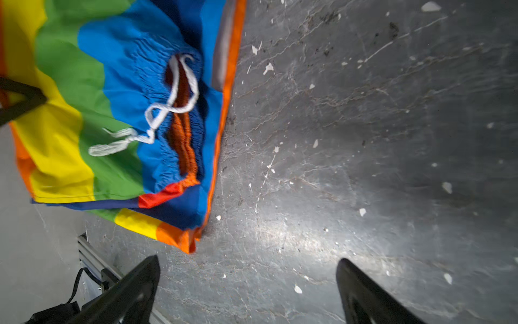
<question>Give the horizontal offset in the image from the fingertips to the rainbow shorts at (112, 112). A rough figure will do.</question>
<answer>Left: 15 cm.</answer>
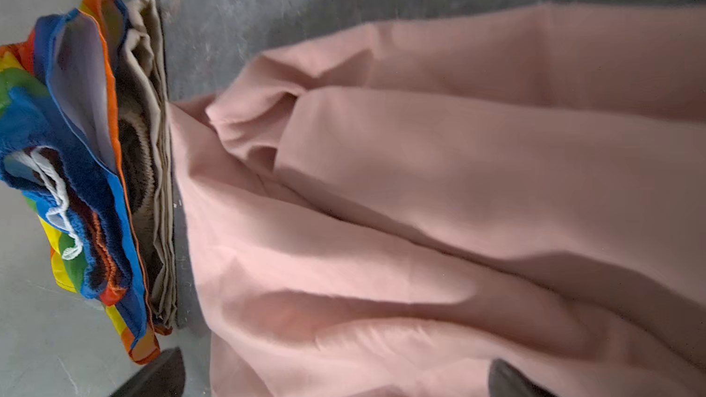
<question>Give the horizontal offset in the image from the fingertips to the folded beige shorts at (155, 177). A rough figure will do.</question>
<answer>Left: 17 cm.</answer>
